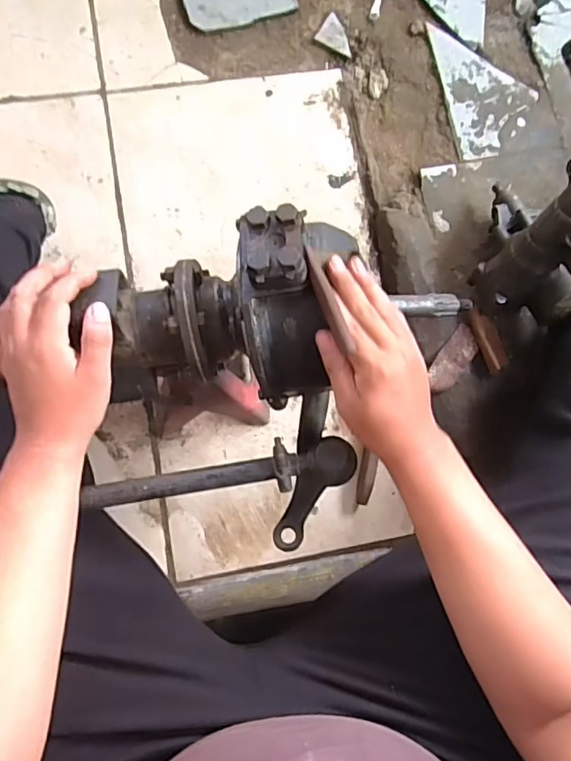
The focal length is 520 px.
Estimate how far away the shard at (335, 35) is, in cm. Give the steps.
Edges: (315, 33), (351, 58)
Actual span ≈ 7.7 cm
Span in pixels = √((351 - 315)² + (58 - 33)²) = 44 px
Depth = focal length · actual span / span in pixels = 520 · 7.7 / 44 = 91.0 cm
